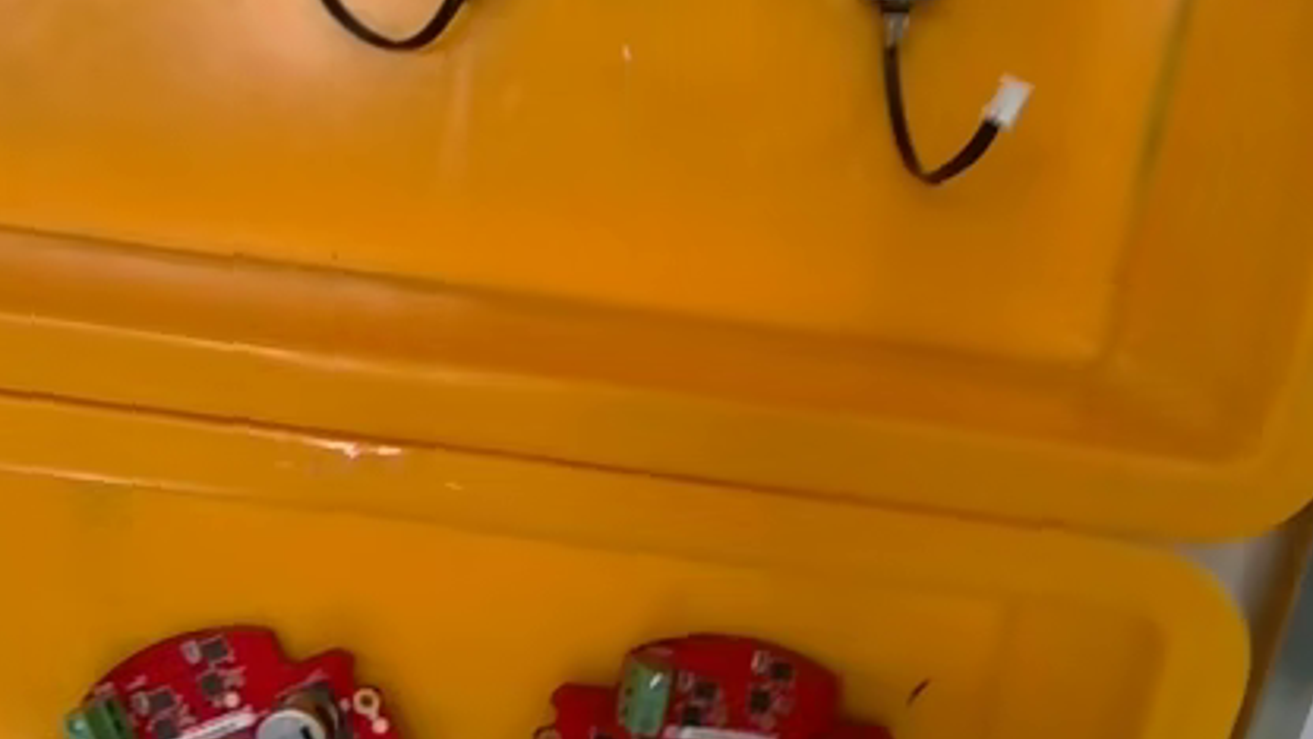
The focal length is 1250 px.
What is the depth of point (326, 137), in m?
0.275
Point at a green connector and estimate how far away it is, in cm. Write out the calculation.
Pixel: (648, 686)
Edges: (647, 658), (647, 734)
Apparent span = 734 - 658 = 76 px
Actual span ~ 1.8 cm
Depth = focal length * actual span / apparent span = 1250 * 1.8 / 76 = 29.6 cm
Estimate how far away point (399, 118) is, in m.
0.274
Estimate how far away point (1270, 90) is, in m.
0.235
